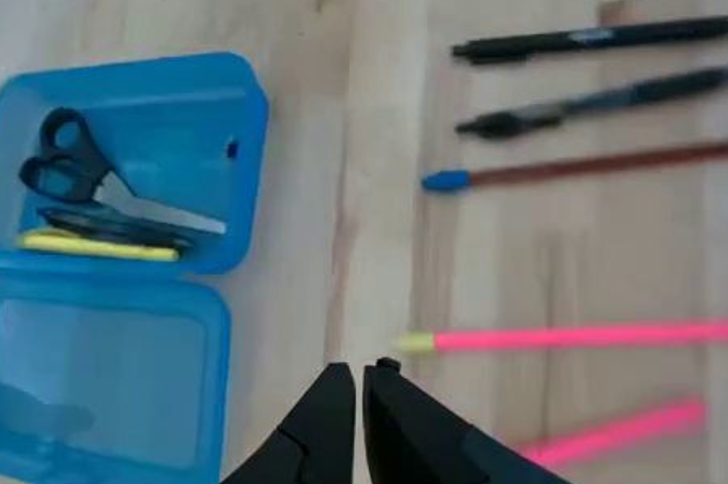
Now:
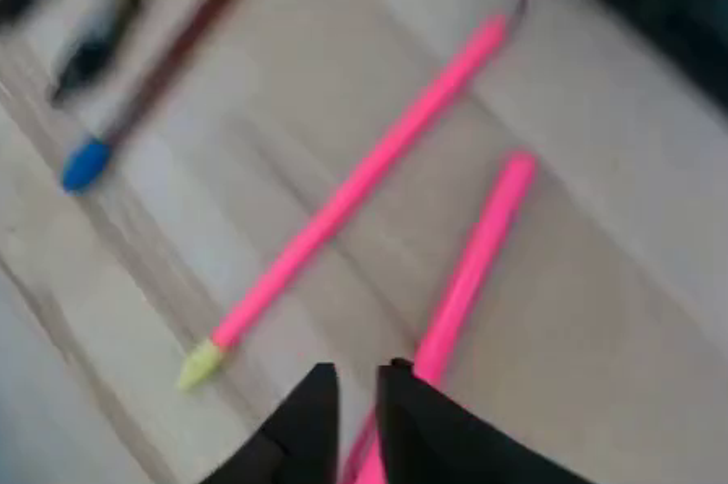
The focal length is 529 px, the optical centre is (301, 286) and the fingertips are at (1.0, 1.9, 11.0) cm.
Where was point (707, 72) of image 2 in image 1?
out of view
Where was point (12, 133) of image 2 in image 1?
[411, 123]
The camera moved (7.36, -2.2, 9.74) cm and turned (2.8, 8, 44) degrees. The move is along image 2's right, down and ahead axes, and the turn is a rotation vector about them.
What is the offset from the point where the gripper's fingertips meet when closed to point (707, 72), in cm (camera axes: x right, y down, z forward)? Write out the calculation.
Match in image 1: out of view, so can't triangulate
Depth ≈ 15.1 cm
Right of the camera ≈ 11.8 cm
Down from the camera ≈ -6.2 cm
From the fingertips = (right, down, depth) - fingertips = (11.8, -6.2, 15.1) - (1.0, 1.9, 11.0) = (10.8, -8.1, 4.1) cm
Between the fingers? no
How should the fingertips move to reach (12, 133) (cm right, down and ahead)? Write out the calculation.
Match in image 1: (411, 123)
Lens distortion: small
Corrected for the turn = (411, 123) rotated by (-2.8, -8, -44) degrees = (210, 146)
Parallax in x = 210 - 12 = 198 px
Pixels from centre = 210 - 301 = -91 px
Depth = (focal length × move right - pixels from centre × move ahead) / parallax = (529 × 7.36 - (-91) × 9.74) / 198 = (3893.44 - (-886.34)) / 198 = 4779.78 / 198 = 24.1 cm
Right of the camera ≈ -13.4 cm
Down from the camera ≈ -7.0 cm
From the fingertips = (right, down, depth) - fingertips = (-13.4, -7.0, 24.1) - (1.0, 1.9, 11.0) = (-14.4, -8.9, 13.1) cm
Between the fingers? no
